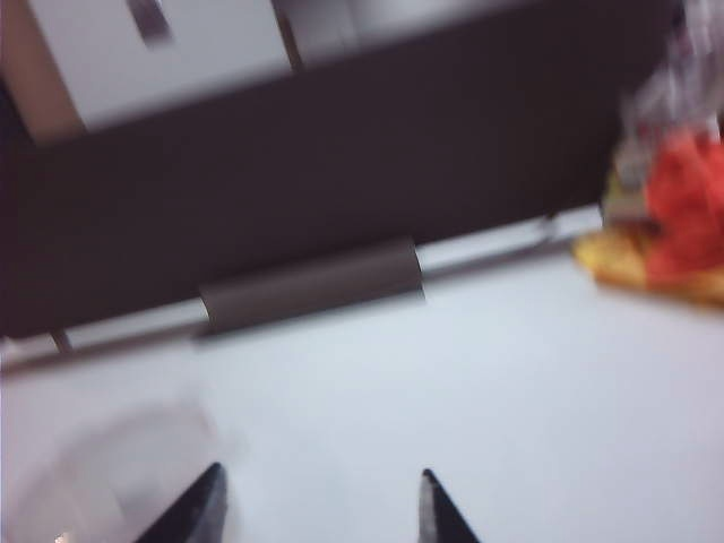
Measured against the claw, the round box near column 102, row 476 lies left.
